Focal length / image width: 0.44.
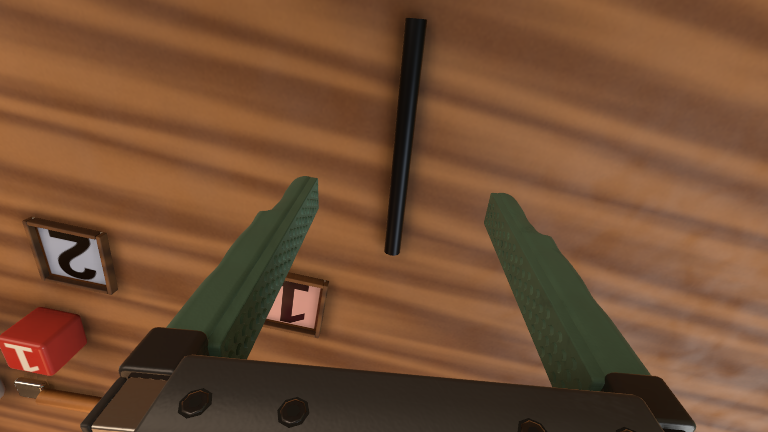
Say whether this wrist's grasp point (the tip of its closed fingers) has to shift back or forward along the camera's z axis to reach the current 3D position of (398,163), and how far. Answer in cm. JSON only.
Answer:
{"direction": "forward", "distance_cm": 5.2}

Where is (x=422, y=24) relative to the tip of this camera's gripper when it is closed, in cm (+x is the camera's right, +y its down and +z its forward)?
(1.1, -9.4, 1.6)

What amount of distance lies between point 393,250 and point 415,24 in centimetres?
14.3

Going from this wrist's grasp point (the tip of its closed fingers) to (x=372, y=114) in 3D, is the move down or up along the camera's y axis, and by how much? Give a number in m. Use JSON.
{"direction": "up", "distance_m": 0.056}

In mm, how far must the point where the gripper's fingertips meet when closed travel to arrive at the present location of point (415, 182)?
72

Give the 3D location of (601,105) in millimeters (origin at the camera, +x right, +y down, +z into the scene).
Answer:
(129, -65, 206)

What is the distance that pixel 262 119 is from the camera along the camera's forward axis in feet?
0.738

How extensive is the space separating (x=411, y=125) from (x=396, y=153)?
0.064 feet

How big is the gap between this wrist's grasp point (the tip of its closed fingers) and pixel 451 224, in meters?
0.093

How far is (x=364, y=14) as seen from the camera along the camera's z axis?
0.193 m

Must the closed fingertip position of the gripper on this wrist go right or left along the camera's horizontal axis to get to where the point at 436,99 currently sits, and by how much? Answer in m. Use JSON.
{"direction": "right", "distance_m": 0.023}

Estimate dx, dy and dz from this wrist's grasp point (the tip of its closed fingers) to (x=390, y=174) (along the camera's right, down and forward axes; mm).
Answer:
(-5, -21, 68)

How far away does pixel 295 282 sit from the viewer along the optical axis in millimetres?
276

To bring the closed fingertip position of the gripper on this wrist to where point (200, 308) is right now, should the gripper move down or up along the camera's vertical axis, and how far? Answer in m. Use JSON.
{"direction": "down", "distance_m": 0.030}

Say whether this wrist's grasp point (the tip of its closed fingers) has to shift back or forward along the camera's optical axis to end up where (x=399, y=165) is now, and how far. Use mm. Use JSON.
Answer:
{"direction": "forward", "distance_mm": 52}

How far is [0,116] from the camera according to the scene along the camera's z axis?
237mm

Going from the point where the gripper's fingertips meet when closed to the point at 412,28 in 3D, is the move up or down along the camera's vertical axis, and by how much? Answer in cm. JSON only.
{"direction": "up", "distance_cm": 9.2}

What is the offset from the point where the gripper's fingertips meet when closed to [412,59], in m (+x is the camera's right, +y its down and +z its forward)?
(0.007, -0.078, 0.023)

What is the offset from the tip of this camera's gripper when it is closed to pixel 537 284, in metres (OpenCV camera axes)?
(0.038, 0.028, -0.062)
